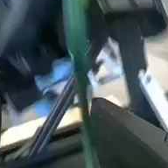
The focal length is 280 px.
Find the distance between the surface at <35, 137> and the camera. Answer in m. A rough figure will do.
0.54m

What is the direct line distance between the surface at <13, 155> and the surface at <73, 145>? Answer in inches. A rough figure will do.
4in

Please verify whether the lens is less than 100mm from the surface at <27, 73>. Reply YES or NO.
NO

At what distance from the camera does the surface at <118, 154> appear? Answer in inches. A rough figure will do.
3in

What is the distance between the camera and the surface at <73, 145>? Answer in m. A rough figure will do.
0.55m

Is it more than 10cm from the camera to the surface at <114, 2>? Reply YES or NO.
YES

